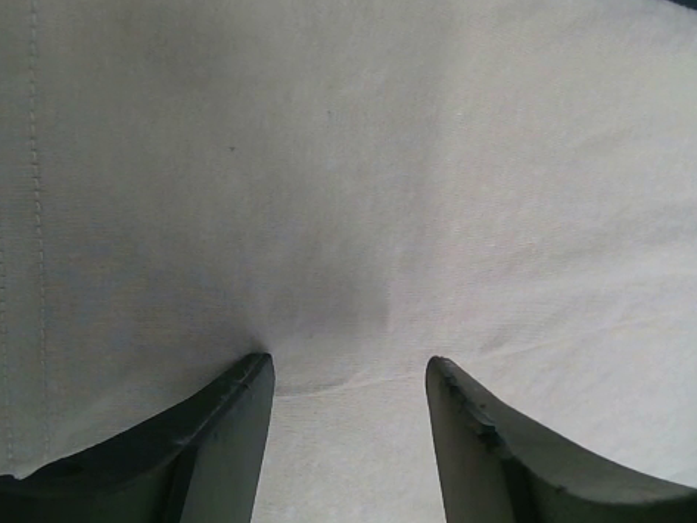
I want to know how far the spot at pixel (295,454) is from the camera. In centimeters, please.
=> approx. 16.8 cm
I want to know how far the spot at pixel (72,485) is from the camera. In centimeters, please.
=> approx. 6.3 cm
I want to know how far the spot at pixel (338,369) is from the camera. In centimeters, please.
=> approx. 16.6 cm
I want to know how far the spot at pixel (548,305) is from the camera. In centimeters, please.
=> approx. 20.4 cm
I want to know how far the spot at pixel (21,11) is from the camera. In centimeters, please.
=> approx. 10.3 cm
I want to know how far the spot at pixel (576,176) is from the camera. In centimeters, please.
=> approx. 19.0 cm
